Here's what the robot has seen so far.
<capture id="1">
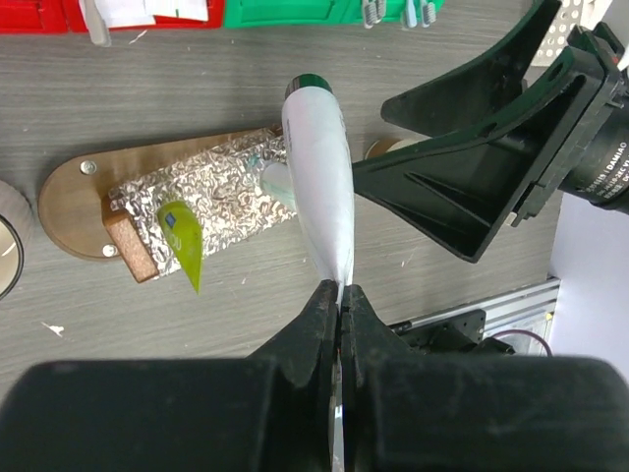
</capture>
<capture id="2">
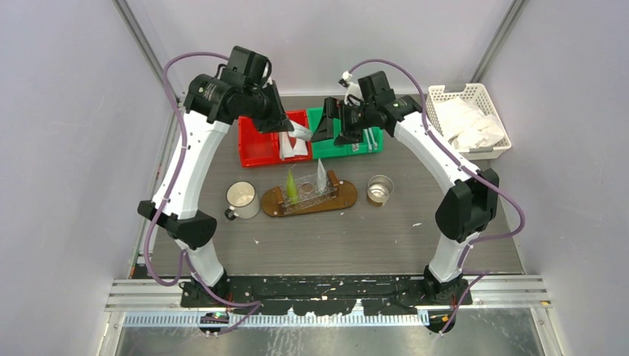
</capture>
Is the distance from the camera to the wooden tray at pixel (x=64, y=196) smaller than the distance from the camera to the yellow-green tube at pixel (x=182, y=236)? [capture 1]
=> No
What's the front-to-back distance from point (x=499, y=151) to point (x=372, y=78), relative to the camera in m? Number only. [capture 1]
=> 0.324
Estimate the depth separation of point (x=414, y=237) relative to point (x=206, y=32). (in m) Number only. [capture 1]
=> 0.195
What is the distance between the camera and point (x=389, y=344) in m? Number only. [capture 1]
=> 0.086
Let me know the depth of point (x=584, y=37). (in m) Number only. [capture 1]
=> 0.178
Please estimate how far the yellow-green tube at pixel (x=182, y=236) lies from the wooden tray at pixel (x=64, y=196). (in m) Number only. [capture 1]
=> 0.145
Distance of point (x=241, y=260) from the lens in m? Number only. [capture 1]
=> 0.503
